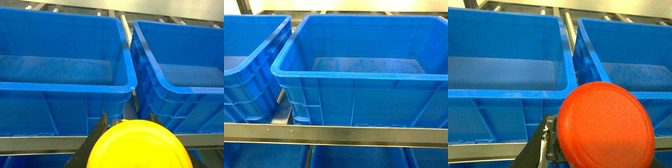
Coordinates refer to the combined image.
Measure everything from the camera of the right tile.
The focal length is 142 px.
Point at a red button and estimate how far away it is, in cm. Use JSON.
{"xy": [606, 125], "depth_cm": 5.4}
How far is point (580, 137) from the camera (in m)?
0.062
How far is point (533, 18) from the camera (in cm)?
40.6
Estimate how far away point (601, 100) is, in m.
0.064
